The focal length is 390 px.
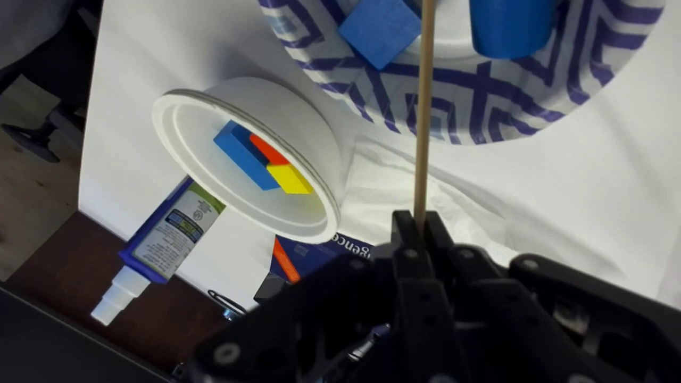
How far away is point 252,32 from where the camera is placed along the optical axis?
252 millimetres

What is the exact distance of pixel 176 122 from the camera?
289 mm

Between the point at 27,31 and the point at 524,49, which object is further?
the point at 27,31

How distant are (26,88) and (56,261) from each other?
2.686ft

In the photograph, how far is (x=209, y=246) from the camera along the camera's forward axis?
817mm

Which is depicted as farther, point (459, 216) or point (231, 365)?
point (459, 216)

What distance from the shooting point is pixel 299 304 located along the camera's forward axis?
0.10 meters

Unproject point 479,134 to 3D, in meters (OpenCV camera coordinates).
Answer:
(0.063, -0.027, 0.183)

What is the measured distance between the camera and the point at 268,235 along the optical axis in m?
0.56

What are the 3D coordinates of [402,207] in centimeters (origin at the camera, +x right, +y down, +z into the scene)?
(4.6, 1.2, 30.7)

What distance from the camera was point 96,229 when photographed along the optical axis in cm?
133.3

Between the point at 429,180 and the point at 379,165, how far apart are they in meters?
0.04

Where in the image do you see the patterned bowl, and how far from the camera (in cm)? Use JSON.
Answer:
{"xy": [468, 100], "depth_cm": 19.1}

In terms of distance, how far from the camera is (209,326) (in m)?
1.51

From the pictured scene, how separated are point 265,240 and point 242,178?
26.4 cm

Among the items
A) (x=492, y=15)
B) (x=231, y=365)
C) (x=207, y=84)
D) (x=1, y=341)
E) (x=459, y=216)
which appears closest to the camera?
(x=231, y=365)

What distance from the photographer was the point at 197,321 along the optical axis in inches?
58.64

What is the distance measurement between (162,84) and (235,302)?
1.04 metres

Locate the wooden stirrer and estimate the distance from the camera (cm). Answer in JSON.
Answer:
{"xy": [424, 117], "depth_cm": 15.0}
